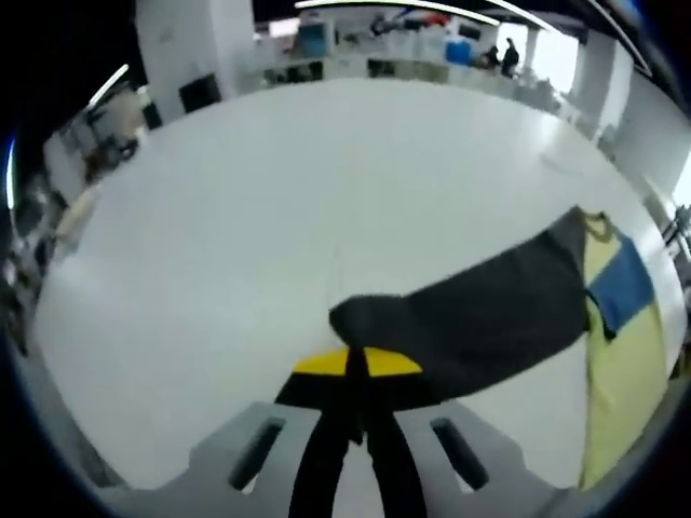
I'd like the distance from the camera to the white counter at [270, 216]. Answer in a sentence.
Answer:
The white counter at [270, 216] is at a depth of 260 mm.
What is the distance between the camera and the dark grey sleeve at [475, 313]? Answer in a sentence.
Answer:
The distance between the camera and the dark grey sleeve at [475, 313] comes out to 179 mm.
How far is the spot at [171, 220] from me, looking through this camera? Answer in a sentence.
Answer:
From the viewpoint of this photo, the spot at [171, 220] is 273 mm away.
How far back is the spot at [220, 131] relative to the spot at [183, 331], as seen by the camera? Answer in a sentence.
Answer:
Seen from the camera, the spot at [220, 131] lies further off than the spot at [183, 331] by about 291 mm.
